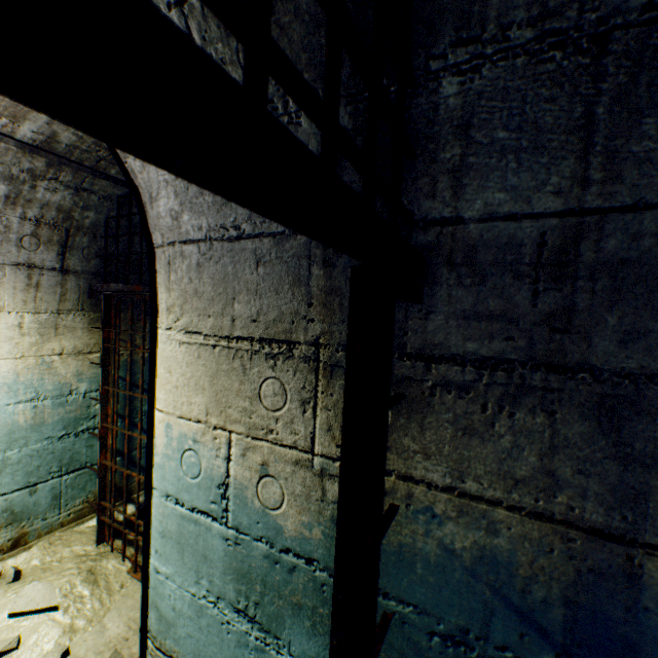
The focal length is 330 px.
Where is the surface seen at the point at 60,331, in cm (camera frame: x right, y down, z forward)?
(-212, 2, 260)

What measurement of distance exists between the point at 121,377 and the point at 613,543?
3.45m

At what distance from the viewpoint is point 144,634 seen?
55.3 inches

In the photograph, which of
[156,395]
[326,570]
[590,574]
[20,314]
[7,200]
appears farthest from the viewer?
[20,314]

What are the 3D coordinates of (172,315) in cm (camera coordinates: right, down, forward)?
(-62, -5, 129)

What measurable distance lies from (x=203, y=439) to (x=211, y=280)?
590mm

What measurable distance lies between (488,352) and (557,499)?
1.14 ft

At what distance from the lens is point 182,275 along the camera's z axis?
1.25 m

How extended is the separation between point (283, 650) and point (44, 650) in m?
1.88

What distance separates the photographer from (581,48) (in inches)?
24.6

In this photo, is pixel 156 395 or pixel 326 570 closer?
pixel 326 570

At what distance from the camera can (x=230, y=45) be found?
894 millimetres

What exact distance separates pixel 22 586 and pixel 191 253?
2.71m

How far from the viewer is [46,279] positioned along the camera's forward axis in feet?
8.17

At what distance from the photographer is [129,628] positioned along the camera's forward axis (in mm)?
2062

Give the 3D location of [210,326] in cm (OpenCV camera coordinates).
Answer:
(-43, -1, 120)

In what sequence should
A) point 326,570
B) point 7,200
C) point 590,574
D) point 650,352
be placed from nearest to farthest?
point 650,352 → point 590,574 → point 326,570 → point 7,200

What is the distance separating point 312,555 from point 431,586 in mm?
357

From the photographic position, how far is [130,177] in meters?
1.30

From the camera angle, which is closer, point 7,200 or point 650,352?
point 650,352

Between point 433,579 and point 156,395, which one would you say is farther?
point 156,395

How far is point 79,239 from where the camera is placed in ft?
8.55

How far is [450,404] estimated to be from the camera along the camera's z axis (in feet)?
2.70
